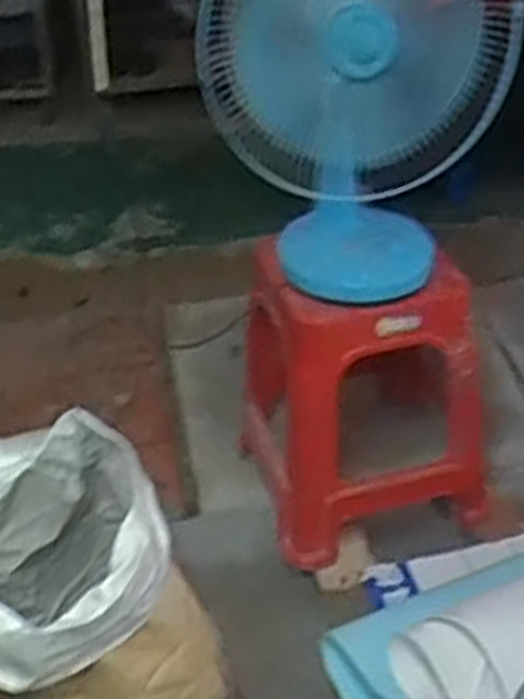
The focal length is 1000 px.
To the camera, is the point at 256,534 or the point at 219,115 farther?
the point at 256,534

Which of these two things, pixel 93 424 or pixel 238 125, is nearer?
pixel 93 424

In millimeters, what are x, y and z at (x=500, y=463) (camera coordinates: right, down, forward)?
(499, 240, 2065)

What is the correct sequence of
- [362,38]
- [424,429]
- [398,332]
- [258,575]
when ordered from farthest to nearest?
[424,429]
[258,575]
[398,332]
[362,38]

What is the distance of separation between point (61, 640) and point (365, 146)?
2.745ft

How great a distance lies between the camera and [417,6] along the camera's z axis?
1393mm

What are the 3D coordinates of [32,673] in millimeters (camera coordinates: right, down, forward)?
(-236, 335, 1030)

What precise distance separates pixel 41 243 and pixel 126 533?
1.621 meters

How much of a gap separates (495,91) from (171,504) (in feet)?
3.155

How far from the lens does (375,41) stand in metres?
1.392

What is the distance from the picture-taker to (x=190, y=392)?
7.635 feet

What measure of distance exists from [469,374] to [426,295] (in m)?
0.165

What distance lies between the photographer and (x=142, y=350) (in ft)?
7.561

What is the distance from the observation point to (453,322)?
64.09 inches

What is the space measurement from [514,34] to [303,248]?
44.7 centimetres

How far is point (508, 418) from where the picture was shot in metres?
2.119

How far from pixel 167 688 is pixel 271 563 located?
2.206ft

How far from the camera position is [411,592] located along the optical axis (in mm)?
1548

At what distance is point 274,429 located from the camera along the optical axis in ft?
5.768

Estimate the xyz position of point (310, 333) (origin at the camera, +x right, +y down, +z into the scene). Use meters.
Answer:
(0.075, -0.024, 1.540)

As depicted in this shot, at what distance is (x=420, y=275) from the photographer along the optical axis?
1575mm

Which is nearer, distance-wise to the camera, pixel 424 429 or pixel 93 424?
pixel 93 424

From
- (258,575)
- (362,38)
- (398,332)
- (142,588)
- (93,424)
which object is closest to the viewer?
(142,588)
